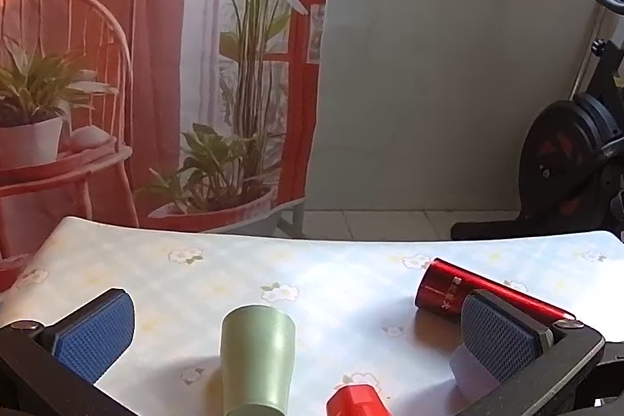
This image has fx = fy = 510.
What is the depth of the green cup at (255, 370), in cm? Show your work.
Actual size ≈ 6.3 cm
Endpoints: (219, 370), (293, 370)
Size in the image = 293 - 219 = 74 px
Depth = focal length * actual size / size in the image = 510 * 6.3 / 74 = 43.4 cm
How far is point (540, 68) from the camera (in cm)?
153.8
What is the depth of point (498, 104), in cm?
158.2
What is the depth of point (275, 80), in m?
1.14
